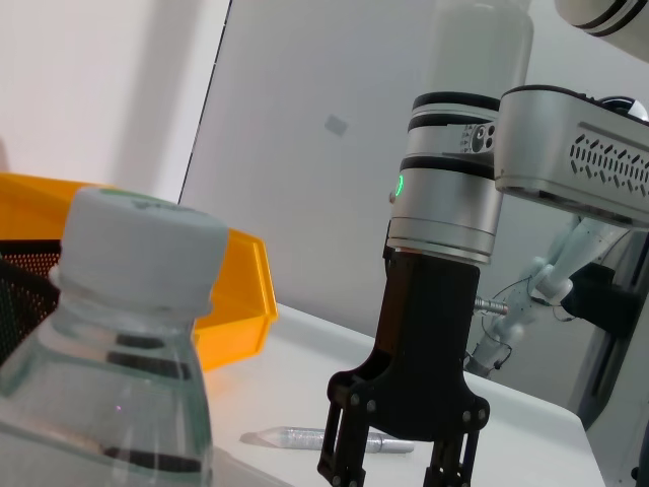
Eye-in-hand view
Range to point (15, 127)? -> ~59.0 centimeters.
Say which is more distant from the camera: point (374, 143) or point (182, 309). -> Point (374, 143).
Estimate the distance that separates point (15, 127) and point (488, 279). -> ~187.9 centimeters.
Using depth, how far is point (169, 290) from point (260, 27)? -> ~81.1 centimeters.
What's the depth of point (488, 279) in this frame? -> ~222.4 centimeters.
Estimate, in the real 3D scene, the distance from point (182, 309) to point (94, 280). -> ~1.7 centimeters.
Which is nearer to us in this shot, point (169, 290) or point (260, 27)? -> Point (169, 290).
